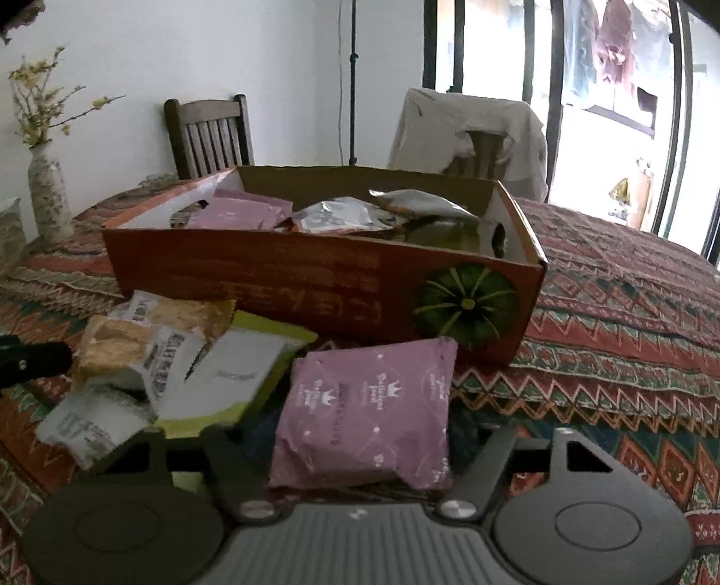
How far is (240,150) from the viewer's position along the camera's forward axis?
3.681ft

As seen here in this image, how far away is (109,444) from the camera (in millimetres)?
121

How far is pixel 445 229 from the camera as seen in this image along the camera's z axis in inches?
8.88

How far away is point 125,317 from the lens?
0.651ft

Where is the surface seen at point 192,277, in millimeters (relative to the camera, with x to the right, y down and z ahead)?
(-117, -12, 221)

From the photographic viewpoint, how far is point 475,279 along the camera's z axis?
0.556ft

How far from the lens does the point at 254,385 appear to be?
0.499 ft

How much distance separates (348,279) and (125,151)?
839 millimetres

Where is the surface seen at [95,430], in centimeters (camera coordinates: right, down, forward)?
(-13.4, 6.5, 12.3)

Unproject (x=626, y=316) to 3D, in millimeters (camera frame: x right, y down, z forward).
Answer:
(247, 15, 248)

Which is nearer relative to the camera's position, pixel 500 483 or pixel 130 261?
pixel 500 483

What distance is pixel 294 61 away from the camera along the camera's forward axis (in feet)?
4.587

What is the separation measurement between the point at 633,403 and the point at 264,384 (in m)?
0.224

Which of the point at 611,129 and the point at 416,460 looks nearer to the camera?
the point at 416,460

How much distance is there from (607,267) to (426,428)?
0.371 m

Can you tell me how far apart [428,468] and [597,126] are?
385.5cm

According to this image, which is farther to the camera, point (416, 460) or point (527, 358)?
point (527, 358)

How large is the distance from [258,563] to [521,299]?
17.0 centimetres

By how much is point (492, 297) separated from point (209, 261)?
0.173 meters

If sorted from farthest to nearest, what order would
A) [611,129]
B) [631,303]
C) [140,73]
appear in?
1. [611,129]
2. [140,73]
3. [631,303]

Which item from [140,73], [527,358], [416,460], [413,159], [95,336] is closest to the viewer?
[416,460]

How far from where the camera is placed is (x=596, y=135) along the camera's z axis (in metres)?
2.596

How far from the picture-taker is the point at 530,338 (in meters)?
0.220
